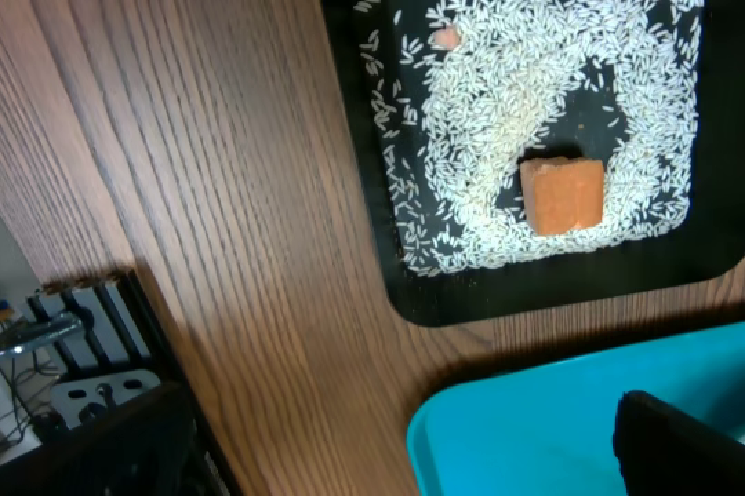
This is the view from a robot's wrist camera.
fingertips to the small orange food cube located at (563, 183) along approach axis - 6 inches
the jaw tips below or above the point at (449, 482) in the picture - above
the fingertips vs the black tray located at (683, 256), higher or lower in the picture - lower
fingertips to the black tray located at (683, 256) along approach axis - 6 inches
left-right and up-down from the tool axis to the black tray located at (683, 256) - right: 6 inches and down: 2 inches
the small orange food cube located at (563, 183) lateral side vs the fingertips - right
